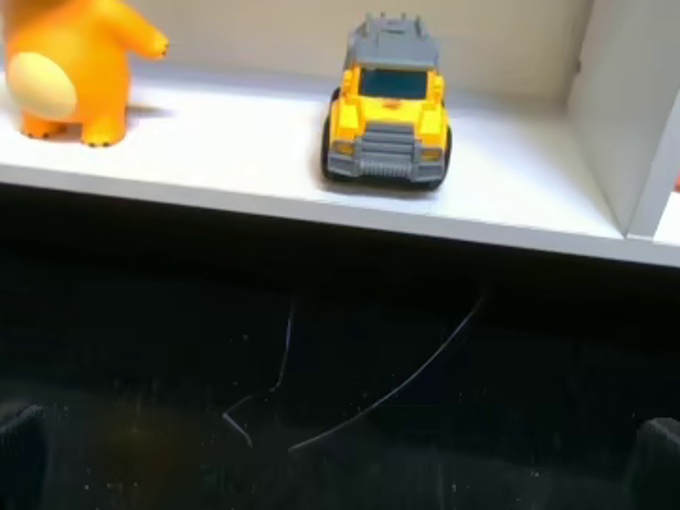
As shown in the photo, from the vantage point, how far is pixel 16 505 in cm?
8.7

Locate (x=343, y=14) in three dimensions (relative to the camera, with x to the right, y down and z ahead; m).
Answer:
(0.002, -0.175, 0.444)

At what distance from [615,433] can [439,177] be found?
153 millimetres

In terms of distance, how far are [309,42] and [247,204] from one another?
0.201m

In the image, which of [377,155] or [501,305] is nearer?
[377,155]

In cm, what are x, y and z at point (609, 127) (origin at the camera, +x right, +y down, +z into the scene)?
(14.5, -6.9, 33.7)

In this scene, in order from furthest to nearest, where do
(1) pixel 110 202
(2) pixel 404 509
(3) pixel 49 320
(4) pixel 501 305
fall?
(1) pixel 110 202, (4) pixel 501 305, (3) pixel 49 320, (2) pixel 404 509

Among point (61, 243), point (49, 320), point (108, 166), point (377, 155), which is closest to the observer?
point (377, 155)

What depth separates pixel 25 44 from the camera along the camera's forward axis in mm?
302

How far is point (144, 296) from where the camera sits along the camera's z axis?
0.375 m

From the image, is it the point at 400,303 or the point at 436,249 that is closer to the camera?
the point at 400,303

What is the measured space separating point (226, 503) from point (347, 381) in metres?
0.093

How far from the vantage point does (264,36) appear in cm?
46.0

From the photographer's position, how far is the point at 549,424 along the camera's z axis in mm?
308

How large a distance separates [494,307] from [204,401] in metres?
0.188

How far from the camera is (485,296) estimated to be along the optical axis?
39.7 cm

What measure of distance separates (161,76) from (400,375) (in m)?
0.287

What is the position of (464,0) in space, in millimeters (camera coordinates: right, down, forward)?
(86, -176, 428)

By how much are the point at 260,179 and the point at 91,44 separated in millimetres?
113

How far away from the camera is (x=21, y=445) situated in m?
0.089

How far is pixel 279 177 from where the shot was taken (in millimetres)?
320

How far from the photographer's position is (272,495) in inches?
10.30
